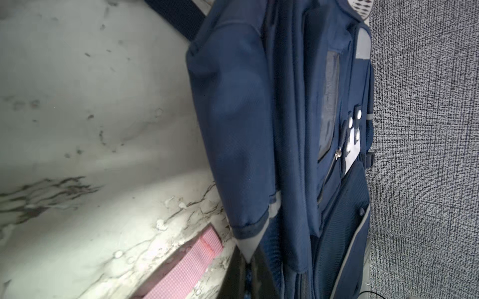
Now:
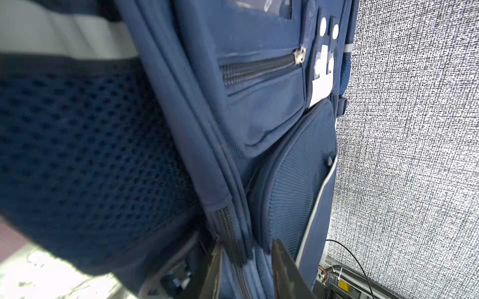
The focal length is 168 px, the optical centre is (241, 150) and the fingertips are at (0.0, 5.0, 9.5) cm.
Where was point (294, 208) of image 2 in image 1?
[330, 255]
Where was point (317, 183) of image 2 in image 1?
[349, 232]
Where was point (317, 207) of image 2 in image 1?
[349, 252]
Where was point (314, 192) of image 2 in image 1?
[346, 240]
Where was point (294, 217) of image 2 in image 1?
[331, 262]
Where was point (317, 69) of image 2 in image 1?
[348, 148]
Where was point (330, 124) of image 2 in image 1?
[360, 178]
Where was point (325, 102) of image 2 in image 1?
[356, 165]
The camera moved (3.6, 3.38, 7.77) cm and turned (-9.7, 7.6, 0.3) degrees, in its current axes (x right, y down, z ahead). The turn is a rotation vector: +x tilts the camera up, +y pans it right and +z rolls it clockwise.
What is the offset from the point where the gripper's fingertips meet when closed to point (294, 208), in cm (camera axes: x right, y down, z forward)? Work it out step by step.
Match in image 1: (330, 255)
Lens distortion: small
With the camera's turn undone = (330, 255) rotated by (9.7, -7.6, -0.3) degrees = (298, 214)
Parallax in y = 214 - 208 = 6 px, too small to triangulate
Depth by eye ~ 13.6 cm
Right of the camera ~ 4.3 cm
Down from the camera ~ 4.4 cm
From the fingertips = (right, down, depth) - fingertips = (4.3, 4.4, 13.6) - (0.0, 5.0, 9.5) = (4.3, -0.6, 4.1) cm
Is that point where the fingertips would close? no
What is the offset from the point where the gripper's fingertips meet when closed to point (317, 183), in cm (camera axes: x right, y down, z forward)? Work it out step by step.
Match in image 1: (349, 232)
Lens distortion: small, but non-square pixels can throw off triangulation
Depth by eye ~ 17.9 cm
Right of the camera = (x - centre x) * depth / focal length = (317 - 241) * 17.9 / 168 = 8.1 cm
Down from the camera = (y - centre y) * depth / focal length = (183 - 150) * 17.9 / 168 = 3.5 cm
From the fingertips = (right, down, depth) - fingertips = (8.1, 3.5, 17.9) - (0.0, 5.0, 9.5) = (8.1, -1.5, 8.4) cm
Is that point where the fingertips would close? no
